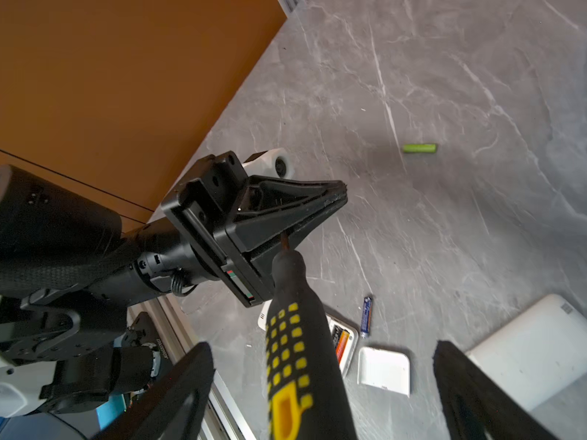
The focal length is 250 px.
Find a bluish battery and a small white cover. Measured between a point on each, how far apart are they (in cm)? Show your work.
Bluish battery: pixel (366, 316), depth ≈ 29.6 cm
Small white cover: pixel (384, 369), depth ≈ 27.5 cm
Gap across the image ≈ 5.0 cm
Depth gap = 29.6 - 27.5 = 2.1 cm
Total distance = √(gap across the image² + depth gap²) = √(5.0² + 2.1²) = 5.4 cm
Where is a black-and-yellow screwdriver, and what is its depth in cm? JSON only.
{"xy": [298, 343], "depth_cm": 8.8}
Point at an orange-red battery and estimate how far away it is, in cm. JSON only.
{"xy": [342, 345], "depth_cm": 29.4}
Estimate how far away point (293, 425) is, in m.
0.071
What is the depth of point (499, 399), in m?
0.065
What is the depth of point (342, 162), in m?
0.404
